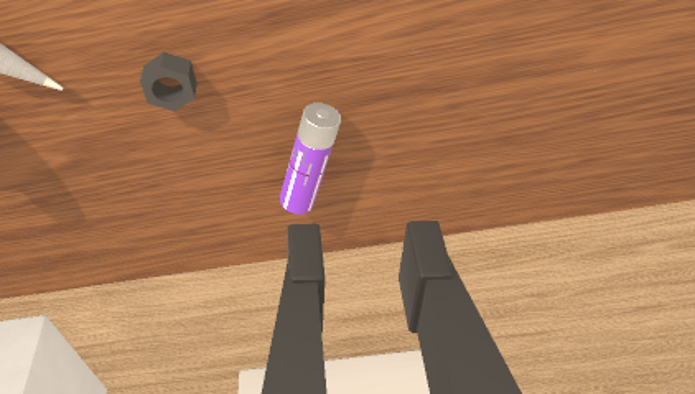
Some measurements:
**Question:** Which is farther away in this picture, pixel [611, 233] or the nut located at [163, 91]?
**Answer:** pixel [611, 233]

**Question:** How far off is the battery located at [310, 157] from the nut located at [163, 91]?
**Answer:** 0.09m

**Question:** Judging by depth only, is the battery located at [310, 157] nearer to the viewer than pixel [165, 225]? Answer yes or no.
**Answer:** yes

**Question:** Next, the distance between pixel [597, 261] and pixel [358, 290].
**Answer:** 0.63m

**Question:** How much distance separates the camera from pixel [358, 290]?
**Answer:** 1.98m

